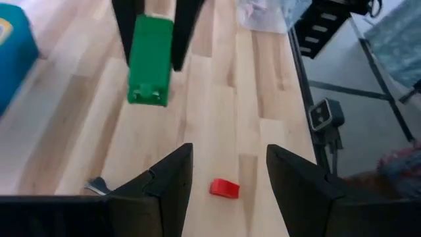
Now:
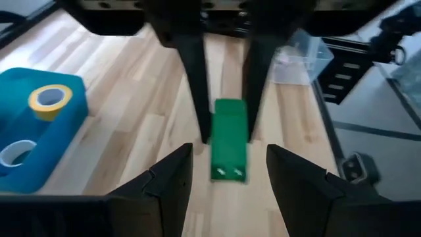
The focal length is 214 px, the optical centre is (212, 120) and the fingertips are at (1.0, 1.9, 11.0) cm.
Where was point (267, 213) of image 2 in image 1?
[238, 158]
